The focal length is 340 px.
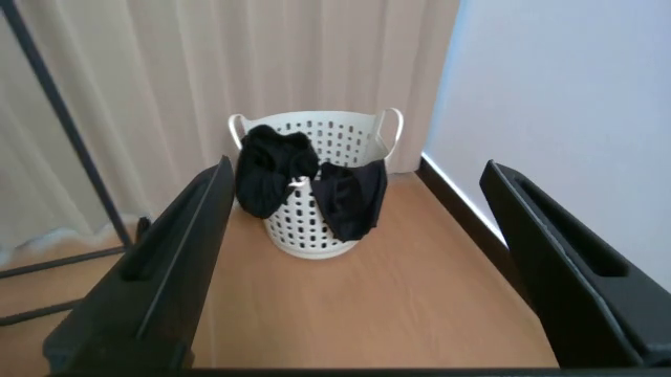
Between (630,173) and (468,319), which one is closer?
(630,173)

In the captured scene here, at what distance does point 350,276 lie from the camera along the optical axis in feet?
3.217

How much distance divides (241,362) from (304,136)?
0.540 metres

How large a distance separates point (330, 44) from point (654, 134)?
73.8cm

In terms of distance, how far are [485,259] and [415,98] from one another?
1.839ft

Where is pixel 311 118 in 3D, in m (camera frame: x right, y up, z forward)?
(-0.072, 0.222, 1.089)

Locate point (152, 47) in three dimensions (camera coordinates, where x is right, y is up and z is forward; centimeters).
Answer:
(-44.9, 34.8, 83.5)

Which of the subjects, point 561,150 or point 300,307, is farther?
point 300,307

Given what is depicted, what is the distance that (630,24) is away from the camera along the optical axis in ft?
1.977

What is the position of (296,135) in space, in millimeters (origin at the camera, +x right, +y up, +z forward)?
(-91, 125, 807)

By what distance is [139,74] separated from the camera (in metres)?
0.884

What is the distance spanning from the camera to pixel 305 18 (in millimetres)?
883

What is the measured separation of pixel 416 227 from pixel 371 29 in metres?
0.629

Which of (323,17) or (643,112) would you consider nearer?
(643,112)

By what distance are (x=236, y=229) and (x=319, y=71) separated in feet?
1.830

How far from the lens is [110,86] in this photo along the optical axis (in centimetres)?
83.2

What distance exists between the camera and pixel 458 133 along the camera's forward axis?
43.42 inches

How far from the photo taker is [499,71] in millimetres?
899

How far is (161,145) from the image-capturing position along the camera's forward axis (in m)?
1.015

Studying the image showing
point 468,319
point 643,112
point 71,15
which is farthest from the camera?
point 468,319

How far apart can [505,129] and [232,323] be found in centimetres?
87.4

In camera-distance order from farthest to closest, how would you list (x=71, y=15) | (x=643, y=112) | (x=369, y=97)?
(x=369, y=97) > (x=71, y=15) > (x=643, y=112)

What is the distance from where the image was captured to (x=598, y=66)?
664 millimetres
